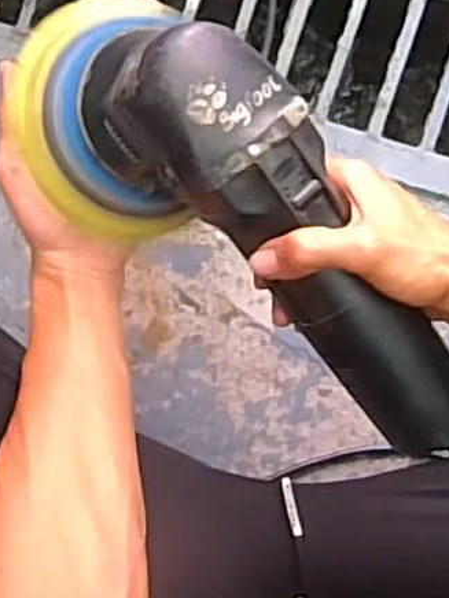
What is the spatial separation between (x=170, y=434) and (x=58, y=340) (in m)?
0.314

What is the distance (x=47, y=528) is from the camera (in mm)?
425

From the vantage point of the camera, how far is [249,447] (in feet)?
2.579

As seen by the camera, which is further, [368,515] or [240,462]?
[240,462]

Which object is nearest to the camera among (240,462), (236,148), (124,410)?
(236,148)

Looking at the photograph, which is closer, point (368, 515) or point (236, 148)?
point (236, 148)

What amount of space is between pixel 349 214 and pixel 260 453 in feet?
1.305

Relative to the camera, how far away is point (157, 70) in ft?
1.341

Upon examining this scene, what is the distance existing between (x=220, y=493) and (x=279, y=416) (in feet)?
0.986

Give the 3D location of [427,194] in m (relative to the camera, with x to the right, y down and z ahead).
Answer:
(0.196, -0.102, 0.788)

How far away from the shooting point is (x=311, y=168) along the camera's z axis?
424mm

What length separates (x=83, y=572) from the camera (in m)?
0.414

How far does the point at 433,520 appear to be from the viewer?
1.567 feet

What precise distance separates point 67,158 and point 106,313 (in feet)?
0.313

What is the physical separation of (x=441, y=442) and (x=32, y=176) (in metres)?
0.290

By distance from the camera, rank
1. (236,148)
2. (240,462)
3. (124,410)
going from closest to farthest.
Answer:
(236,148)
(124,410)
(240,462)

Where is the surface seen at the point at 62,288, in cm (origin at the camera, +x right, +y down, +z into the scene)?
(-9.9, -0.6, 51.7)

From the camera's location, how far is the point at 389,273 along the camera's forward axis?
0.420 m

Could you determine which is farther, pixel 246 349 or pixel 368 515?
pixel 246 349

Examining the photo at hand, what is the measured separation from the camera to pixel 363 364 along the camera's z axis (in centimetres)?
46.2

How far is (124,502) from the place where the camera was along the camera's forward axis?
0.448 metres

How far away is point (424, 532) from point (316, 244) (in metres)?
0.193

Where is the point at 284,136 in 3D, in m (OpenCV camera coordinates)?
(0.030, -0.081, 0.412)
